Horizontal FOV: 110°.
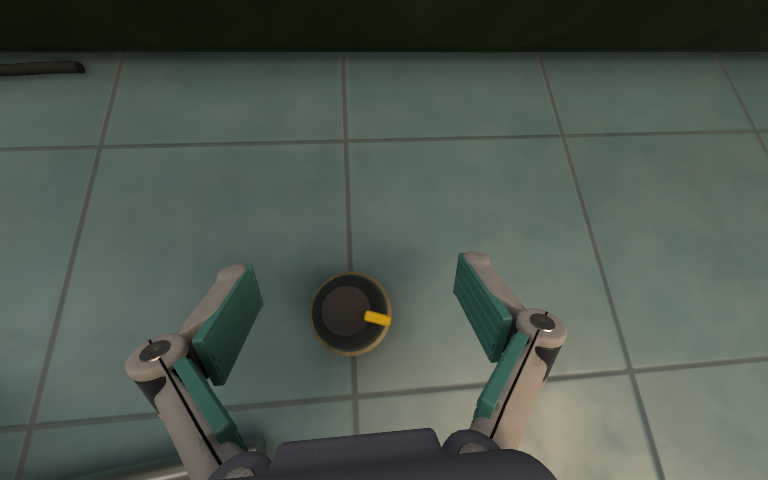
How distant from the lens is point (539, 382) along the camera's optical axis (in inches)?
3.27

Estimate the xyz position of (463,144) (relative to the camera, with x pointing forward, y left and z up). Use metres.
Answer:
(0.219, -0.064, 0.077)

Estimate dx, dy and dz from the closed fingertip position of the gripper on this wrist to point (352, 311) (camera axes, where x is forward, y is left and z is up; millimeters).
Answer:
(0, 3, -17)

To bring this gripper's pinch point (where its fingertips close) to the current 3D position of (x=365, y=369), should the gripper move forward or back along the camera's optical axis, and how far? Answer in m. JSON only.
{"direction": "forward", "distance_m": 0.035}

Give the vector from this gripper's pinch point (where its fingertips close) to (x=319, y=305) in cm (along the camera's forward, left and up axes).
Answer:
(0.1, 2.0, -1.4)

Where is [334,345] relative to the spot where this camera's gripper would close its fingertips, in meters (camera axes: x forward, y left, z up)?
(0.001, 0.013, -0.034)

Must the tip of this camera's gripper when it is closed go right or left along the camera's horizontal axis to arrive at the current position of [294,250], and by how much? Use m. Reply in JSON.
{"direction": "left", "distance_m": 0.050}

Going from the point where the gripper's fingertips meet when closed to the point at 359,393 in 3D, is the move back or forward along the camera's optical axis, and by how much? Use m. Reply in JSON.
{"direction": "forward", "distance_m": 0.031}

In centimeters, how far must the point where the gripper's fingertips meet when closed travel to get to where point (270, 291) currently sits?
7.8

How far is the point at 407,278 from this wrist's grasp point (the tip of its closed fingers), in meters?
0.060

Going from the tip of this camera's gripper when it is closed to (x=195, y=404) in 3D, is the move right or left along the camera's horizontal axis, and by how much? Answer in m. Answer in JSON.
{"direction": "left", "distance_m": 0.036}

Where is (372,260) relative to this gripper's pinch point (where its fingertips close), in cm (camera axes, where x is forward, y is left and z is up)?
(5.4, -0.4, 0.4)

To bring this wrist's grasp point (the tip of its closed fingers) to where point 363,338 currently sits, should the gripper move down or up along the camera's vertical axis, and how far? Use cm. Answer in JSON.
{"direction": "down", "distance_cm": 3.1}

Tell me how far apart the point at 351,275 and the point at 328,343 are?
3.8cm

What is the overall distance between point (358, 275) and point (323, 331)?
0.141 ft

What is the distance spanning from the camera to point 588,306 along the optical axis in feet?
0.618

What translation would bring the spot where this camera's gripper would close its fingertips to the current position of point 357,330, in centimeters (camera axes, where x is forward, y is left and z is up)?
(-0.3, 0.1, -2.5)

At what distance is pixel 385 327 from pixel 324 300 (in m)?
0.054

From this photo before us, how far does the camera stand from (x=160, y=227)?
187 mm

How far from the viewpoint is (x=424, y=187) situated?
0.207m
